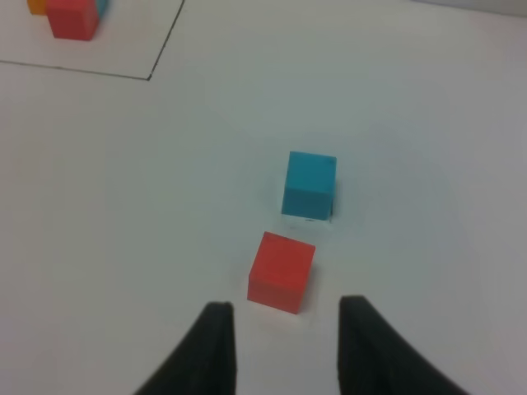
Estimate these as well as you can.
The span of the cyan-blue cube seen at x=308, y=184 from edge to edge is 4.2 centimetres.
The nearer to the camera, of the red cube seen at x=281, y=271 and the template seen at x=115, y=53, is the red cube.
